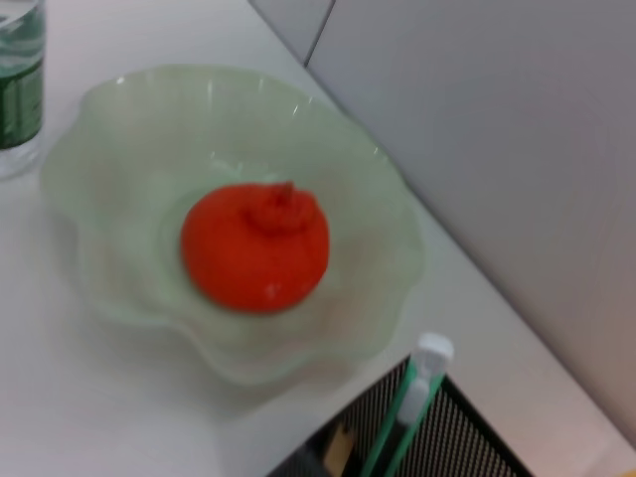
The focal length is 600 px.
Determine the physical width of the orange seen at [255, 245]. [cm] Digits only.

8.6

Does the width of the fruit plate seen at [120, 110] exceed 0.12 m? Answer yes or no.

yes

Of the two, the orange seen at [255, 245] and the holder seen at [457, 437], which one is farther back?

orange

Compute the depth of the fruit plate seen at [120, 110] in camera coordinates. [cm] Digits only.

36.0

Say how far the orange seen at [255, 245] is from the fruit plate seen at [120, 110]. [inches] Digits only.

4.6

